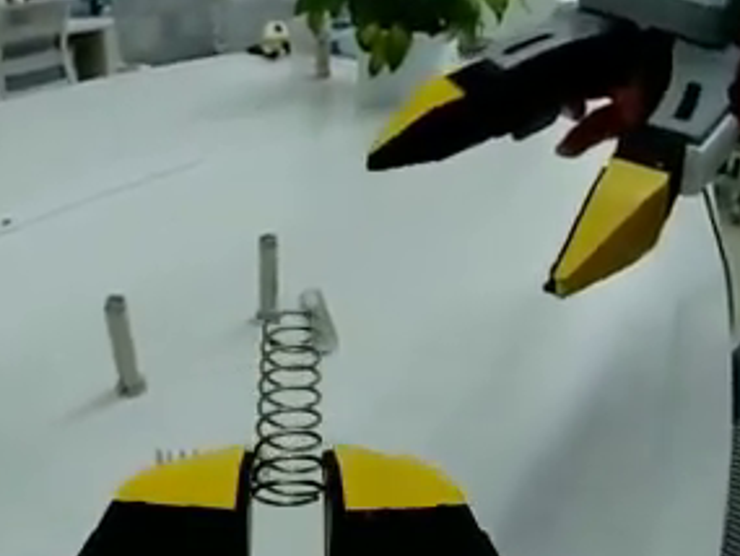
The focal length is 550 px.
Q1. depth of the surface at (434, 310)
Tell me briefly.
A1. 0.370 meters or so.

Q2. Work out how far the surface at (201, 209) is from the camera's viewpoint. Tell me briefly.
A2. The surface at (201, 209) sits about 0.488 meters away.

Q3. Given the surface at (723, 107) and the surface at (268, 27), return the one farther from the camera. Tell me briefly.
A3. It would be the surface at (268, 27).

Q4. At what distance from the camera does the surface at (229, 211) appear? Tell me briefly.
A4. The depth is 0.487 meters.

Q5. what depth is the surface at (203, 105) at
Tell me briefly.
A5. The camera is 0.856 meters from the surface at (203, 105).

